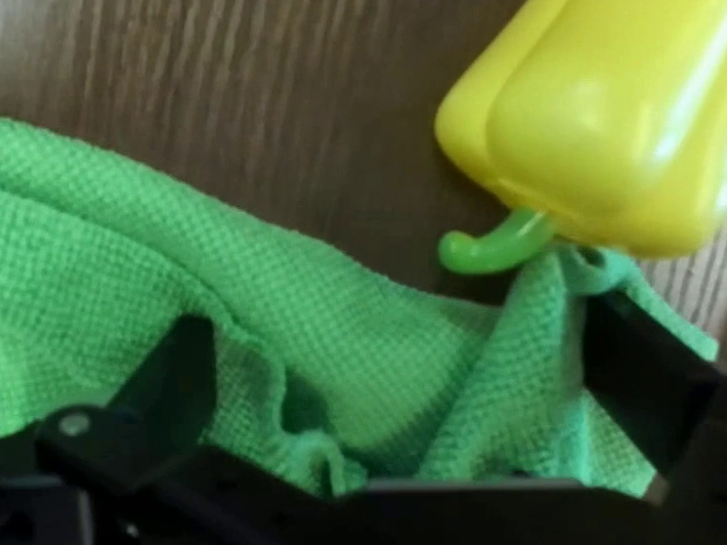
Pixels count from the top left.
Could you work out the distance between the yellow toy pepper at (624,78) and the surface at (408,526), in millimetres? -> 88
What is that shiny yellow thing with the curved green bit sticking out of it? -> It looks like a plastic yellow bell pepper.
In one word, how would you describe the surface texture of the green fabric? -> Bumpy
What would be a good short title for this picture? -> Yellow pepper beside a green cloth
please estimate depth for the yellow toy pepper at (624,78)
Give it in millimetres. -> 131
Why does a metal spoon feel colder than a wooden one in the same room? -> Metal conducts heat away from your hand faster than wood does.
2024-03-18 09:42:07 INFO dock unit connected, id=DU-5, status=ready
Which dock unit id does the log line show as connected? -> DU-5
